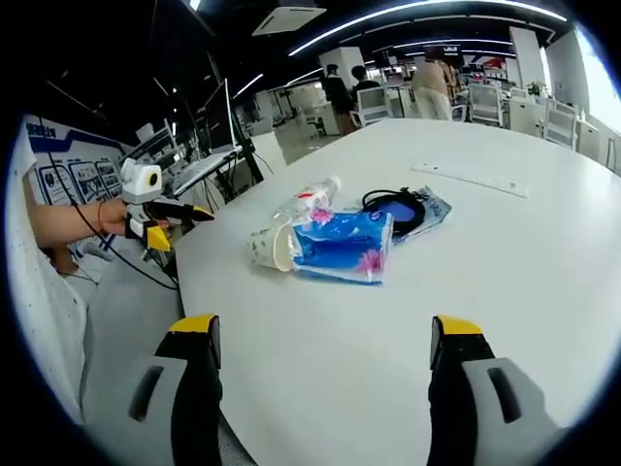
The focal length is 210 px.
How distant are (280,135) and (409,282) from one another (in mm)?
5129

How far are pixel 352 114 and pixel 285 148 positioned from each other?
199.8 centimetres

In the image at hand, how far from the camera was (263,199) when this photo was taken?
557mm

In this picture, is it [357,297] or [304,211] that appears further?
[304,211]

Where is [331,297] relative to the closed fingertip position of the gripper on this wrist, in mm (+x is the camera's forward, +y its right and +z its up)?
(119, 1, -35)

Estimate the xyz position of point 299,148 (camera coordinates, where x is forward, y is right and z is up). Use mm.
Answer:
(4076, -468, 1641)

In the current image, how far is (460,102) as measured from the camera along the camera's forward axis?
195.3 cm

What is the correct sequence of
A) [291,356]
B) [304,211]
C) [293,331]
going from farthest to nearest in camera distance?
[304,211] > [293,331] > [291,356]

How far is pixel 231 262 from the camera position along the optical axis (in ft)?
1.200

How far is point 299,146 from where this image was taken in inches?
165.75

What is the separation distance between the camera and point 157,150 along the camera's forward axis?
3.346m

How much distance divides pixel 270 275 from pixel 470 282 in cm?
28.6

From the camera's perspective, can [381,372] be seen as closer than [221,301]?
Yes

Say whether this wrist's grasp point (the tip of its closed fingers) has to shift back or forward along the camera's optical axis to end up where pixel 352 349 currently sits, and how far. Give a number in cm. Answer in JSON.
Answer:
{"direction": "forward", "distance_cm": 5.6}

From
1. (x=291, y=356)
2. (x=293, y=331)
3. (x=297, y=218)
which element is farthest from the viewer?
(x=297, y=218)

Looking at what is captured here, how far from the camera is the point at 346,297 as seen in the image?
23.9 centimetres

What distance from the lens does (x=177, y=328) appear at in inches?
2.75

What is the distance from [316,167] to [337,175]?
0.125m

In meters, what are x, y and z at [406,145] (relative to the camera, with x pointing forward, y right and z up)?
(0.589, 0.274, 0.263)

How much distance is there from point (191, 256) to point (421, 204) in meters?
0.518

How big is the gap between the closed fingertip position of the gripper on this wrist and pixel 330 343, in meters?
0.099

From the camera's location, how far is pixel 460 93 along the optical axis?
6.151ft

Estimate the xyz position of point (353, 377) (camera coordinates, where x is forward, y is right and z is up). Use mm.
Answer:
(158, 31, -147)

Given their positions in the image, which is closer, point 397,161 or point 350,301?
point 350,301

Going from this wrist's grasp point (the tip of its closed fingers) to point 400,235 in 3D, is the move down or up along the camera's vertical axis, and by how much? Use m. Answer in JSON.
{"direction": "up", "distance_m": 0.042}

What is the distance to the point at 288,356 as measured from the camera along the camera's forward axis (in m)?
0.193

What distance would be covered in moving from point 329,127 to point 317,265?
14.404 feet
